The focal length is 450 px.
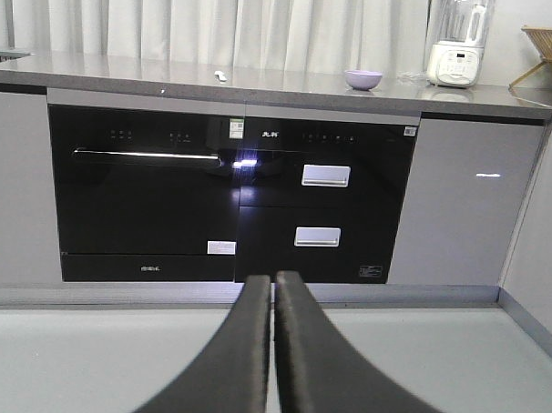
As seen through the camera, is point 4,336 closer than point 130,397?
No

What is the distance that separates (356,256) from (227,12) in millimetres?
1123

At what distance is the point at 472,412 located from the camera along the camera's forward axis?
1.330 metres

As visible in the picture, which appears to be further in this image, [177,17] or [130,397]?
[177,17]

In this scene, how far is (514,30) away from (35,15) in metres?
2.046

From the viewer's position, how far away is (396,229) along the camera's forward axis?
1.655 metres

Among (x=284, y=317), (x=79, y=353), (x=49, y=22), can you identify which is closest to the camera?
(x=284, y=317)

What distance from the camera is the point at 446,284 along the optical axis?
1788 mm

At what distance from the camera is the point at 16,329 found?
1.469 meters

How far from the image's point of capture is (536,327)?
166.5 cm

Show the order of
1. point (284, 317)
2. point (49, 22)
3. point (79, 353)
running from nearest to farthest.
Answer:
point (284, 317) → point (79, 353) → point (49, 22)

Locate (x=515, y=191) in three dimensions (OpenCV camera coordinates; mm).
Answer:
(861, -55, 1650)

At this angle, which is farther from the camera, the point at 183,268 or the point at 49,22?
the point at 49,22

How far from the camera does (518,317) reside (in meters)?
1.759

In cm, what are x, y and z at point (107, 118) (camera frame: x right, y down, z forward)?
(-50.7, -26.5, 135.2)

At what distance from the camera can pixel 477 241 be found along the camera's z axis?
1721mm

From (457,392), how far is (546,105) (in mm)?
1010

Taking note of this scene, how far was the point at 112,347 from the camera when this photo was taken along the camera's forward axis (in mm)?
1436

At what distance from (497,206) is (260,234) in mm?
872

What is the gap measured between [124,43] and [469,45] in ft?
4.564

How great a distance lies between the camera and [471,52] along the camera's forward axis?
69.57 inches

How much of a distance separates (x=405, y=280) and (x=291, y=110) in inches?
32.01

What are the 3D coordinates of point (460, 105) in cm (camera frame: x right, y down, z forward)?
(59.9, -33.1, 147.4)
